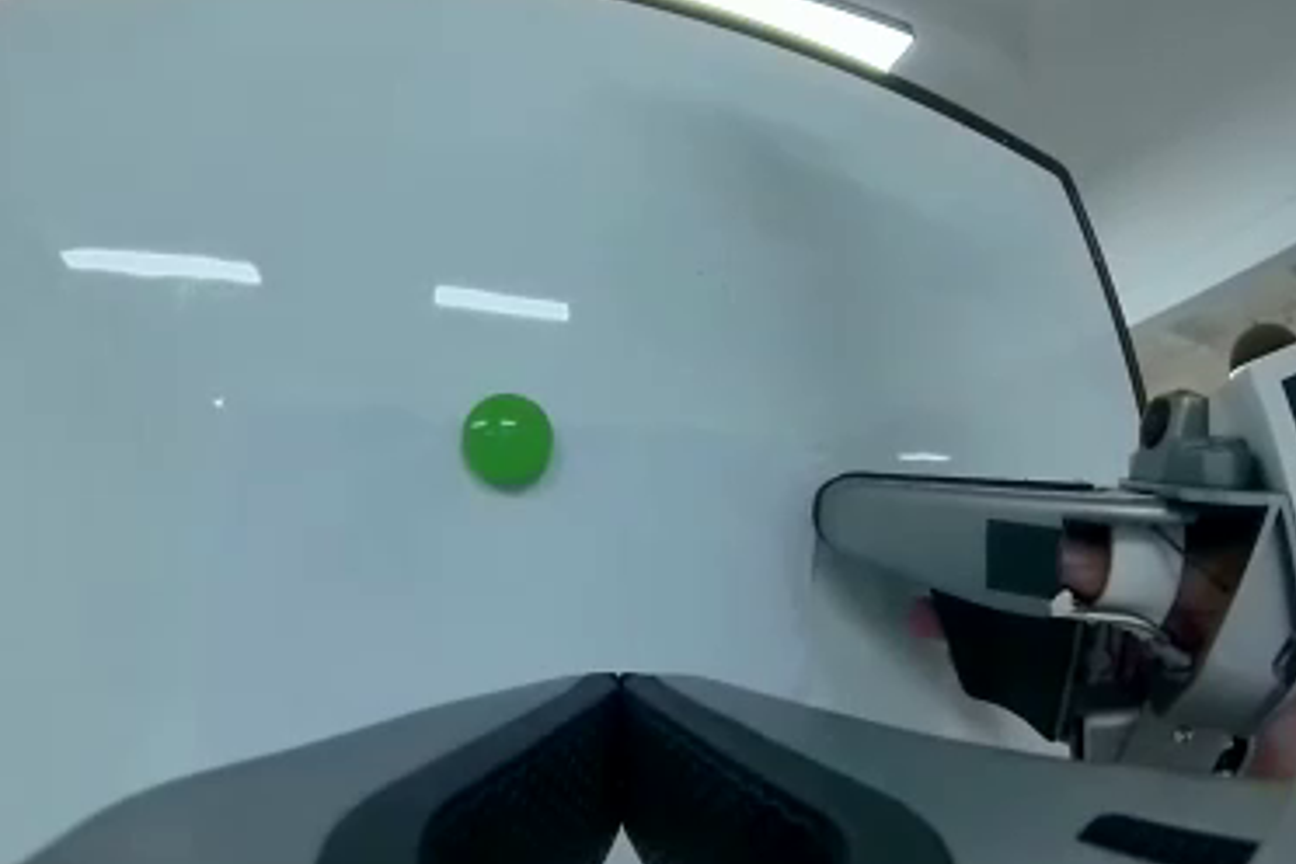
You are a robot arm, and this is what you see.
<question>gripper aperture needed for the magnet at (506, 447)? No need to be exact. Write numbers in words.</question>
<answer>Three centimetres.</answer>
<question>How far from the camera would you say the magnet at (506, 447) is? No need to be exact. Write numbers in words.</question>
<answer>Seventeen centimetres.</answer>
